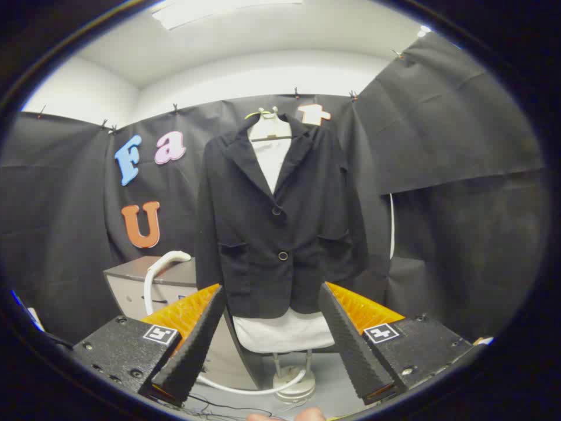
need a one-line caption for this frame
A gripper's view of clothing on a stand in front of black drapes, with colorful letters on the left.
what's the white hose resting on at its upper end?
the grey cabinet
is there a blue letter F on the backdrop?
Yes, a blue F is up on the left side of the black backdrop.
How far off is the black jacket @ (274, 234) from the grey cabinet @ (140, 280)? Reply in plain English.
Somewhere around 49.9 centimeters.
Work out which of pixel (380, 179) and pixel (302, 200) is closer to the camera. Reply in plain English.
Pixel (302, 200), by the look of it.
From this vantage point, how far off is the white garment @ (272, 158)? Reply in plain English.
About 50.4 centimeters from the camera.
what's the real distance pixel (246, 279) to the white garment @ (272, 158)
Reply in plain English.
It's about 37.7 centimeters.
